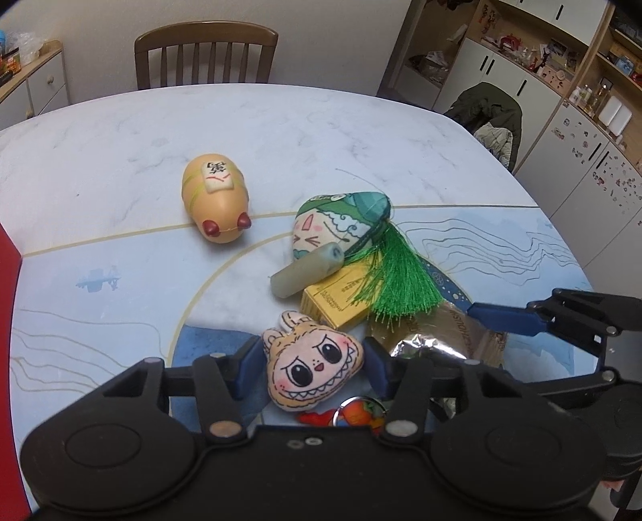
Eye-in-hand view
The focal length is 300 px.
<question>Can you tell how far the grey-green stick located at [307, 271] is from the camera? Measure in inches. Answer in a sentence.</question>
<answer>The grey-green stick located at [307, 271] sits 6.7 in from the camera.</answer>
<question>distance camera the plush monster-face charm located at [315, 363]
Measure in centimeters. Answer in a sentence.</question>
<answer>The distance from the camera to the plush monster-face charm located at [315, 363] is 13.2 cm.</answer>
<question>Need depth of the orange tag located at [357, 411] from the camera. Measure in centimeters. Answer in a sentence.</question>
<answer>Seen from the camera, the orange tag located at [357, 411] lies at a depth of 14.1 cm.</answer>
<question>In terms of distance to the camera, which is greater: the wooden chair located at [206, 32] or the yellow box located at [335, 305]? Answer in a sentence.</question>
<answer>Comparing the wooden chair located at [206, 32] with the yellow box located at [335, 305], the object at greater depth is the wooden chair.</answer>
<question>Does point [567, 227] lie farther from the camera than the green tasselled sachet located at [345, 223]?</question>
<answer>Yes</answer>
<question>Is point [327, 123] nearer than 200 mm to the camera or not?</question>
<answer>No</answer>
